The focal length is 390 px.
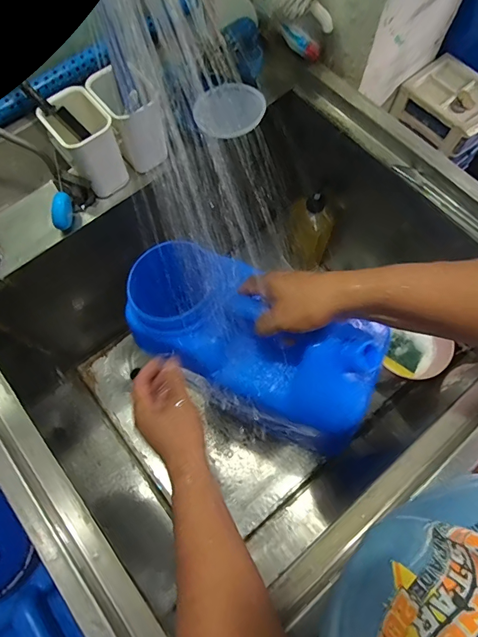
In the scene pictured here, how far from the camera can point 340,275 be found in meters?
0.353

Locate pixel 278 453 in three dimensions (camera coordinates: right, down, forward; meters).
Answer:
(0.085, 0.289, 0.833)

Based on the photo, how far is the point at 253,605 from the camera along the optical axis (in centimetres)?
32.2

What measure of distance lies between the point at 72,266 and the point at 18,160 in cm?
30.8

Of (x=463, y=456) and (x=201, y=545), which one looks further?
(x=463, y=456)

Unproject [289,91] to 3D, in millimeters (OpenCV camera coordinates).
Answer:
(86, -385, 660)

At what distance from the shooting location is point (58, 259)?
2.718 feet

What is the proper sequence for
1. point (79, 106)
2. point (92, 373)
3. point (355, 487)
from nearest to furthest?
point (79, 106) → point (355, 487) → point (92, 373)

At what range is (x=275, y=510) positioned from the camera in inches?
31.29

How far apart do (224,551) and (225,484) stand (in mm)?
483

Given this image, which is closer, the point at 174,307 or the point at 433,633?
the point at 433,633

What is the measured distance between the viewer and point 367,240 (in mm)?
889

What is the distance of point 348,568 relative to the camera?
37.0 cm

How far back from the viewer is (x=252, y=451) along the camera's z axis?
0.832 metres

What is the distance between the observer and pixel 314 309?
0.358 metres

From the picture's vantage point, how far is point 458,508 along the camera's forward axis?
1.101 feet

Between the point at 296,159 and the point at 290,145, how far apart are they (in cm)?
2.8

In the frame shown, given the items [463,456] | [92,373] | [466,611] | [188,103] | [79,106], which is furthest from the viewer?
[92,373]

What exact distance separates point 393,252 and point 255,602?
0.764m

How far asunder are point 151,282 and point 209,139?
28.2cm

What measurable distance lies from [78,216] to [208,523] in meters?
0.457

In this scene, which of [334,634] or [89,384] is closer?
[334,634]

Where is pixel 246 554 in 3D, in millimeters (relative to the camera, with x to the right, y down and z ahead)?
(7, 220, 362)
